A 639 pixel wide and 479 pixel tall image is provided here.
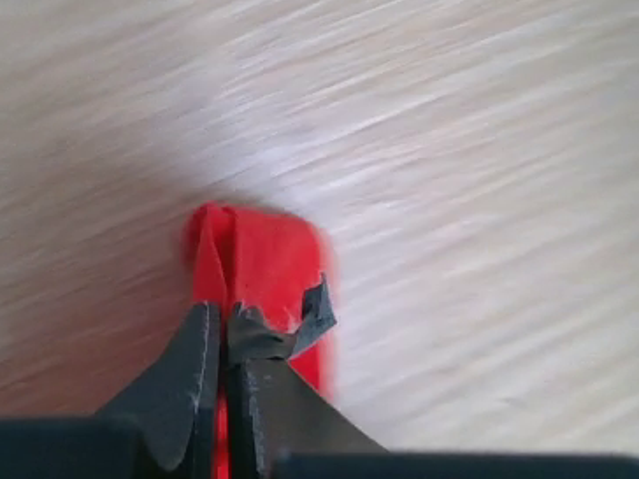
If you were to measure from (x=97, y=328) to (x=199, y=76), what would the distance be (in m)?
0.113

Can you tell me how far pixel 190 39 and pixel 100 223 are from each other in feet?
0.272

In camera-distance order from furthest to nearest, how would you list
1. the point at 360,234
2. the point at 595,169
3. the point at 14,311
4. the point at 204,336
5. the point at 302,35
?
1. the point at 595,169
2. the point at 360,234
3. the point at 302,35
4. the point at 14,311
5. the point at 204,336

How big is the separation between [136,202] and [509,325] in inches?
7.69

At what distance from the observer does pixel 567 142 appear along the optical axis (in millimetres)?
348

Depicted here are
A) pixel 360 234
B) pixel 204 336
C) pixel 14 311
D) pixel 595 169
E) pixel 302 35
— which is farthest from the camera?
pixel 595 169

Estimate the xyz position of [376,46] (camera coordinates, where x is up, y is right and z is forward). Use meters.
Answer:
(0.084, 0.024, 0.303)

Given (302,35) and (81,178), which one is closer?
(81,178)

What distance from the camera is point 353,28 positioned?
298 millimetres

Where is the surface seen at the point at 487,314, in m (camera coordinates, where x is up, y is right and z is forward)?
(-0.037, 0.081, 0.349)

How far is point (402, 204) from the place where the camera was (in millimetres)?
321

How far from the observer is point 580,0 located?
33.7 centimetres

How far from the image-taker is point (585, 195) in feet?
1.173

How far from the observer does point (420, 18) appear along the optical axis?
1.011 ft

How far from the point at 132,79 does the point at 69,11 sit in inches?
1.37

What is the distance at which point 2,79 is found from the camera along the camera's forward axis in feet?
0.816

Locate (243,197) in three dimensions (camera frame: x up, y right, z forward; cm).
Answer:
(1.8, -3.3, 29.2)

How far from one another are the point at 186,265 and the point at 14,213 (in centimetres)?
7.3

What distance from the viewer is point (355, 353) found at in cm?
32.6

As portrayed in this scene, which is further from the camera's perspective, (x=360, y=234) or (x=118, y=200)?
(x=360, y=234)

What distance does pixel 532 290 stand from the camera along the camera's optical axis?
0.356 metres

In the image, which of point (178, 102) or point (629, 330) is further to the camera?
point (629, 330)

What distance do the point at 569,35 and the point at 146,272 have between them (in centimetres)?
22.6
